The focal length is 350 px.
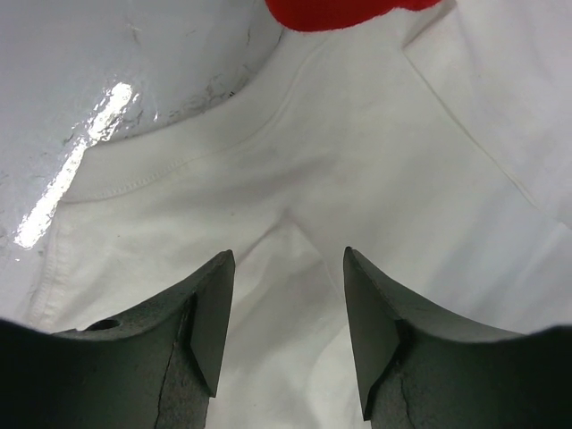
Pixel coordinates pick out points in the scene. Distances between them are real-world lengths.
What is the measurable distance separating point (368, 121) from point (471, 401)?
164 millimetres

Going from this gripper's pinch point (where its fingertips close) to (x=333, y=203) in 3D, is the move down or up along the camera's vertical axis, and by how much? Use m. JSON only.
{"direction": "up", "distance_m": 0.026}

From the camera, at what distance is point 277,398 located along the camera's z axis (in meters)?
0.23

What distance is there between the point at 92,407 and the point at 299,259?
161mm

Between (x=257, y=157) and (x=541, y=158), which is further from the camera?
(x=541, y=158)

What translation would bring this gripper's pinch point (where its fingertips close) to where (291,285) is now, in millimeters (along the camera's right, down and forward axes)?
(2, 23, 61)

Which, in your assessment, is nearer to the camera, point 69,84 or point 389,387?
point 389,387

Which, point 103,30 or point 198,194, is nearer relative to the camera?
point 103,30

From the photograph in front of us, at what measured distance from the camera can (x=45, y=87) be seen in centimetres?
14.6

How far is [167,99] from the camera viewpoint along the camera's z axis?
0.530 ft

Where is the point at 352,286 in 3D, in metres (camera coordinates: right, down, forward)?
(0.022, 0.025, 0.126)

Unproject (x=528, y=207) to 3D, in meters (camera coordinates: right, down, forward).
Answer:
(0.169, -0.006, 0.247)

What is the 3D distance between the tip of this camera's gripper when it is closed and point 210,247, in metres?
0.06

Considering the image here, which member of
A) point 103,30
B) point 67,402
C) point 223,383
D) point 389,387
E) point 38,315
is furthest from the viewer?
point 223,383

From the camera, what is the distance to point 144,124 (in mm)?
162

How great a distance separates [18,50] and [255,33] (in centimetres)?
9.8

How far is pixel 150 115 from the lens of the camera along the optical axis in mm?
161

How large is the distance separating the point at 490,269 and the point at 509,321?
5.9cm

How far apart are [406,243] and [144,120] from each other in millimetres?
168

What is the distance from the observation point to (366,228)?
8.39 inches

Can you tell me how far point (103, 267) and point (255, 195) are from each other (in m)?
0.09

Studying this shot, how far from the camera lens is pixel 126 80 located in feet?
0.51

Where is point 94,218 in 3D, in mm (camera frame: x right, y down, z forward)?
(-95, 1, 168)

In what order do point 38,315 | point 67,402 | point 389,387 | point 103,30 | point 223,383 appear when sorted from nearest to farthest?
point 67,402 → point 389,387 → point 103,30 → point 38,315 → point 223,383

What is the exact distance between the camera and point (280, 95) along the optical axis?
6.90 inches

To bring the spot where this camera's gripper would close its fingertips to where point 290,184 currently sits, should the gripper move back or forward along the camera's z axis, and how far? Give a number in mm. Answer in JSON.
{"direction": "forward", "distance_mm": 42}

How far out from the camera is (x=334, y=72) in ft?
0.59
